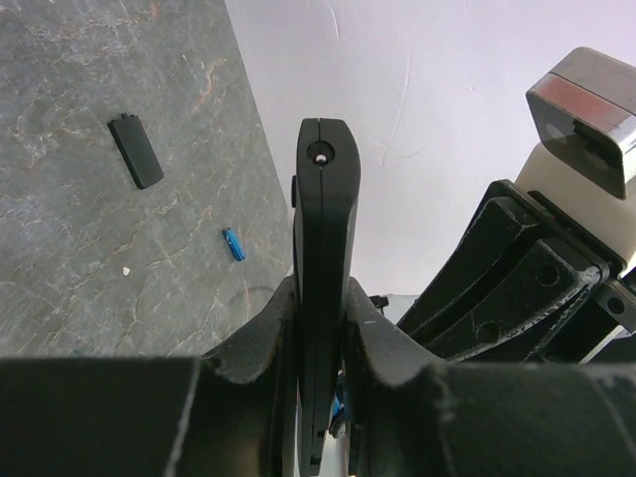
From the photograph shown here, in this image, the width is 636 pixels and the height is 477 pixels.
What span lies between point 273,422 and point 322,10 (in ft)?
2.40

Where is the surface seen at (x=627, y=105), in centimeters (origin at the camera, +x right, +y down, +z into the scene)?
(9.4, -4.0, 11.9)

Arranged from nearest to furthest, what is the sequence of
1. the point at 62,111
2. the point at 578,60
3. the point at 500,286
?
1. the point at 578,60
2. the point at 500,286
3. the point at 62,111

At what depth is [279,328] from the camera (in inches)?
3.87

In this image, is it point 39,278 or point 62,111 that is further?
point 62,111

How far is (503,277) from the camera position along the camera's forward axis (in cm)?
16.9

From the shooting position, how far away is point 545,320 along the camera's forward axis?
0.15 metres

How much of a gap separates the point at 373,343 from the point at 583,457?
0.06 metres

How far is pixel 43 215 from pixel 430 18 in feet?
2.12

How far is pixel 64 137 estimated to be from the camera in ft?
0.88

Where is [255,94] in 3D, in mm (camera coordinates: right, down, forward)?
(-110, -256, 721)

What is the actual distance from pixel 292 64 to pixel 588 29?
48.6 cm

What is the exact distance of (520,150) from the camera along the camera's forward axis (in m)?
0.71

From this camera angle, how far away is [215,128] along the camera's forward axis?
0.51m

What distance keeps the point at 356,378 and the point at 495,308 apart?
0.10 m

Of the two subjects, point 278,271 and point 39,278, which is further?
point 278,271

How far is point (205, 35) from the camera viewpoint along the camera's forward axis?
0.54 m

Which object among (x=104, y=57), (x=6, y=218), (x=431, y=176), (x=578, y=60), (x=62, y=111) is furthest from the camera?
(x=431, y=176)

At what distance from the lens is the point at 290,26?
0.68 meters

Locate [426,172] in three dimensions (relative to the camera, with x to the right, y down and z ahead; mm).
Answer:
(201, -122, 744)

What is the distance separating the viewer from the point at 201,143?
1.514ft

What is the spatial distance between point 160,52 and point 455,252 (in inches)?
14.97

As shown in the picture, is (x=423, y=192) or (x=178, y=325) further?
(x=423, y=192)
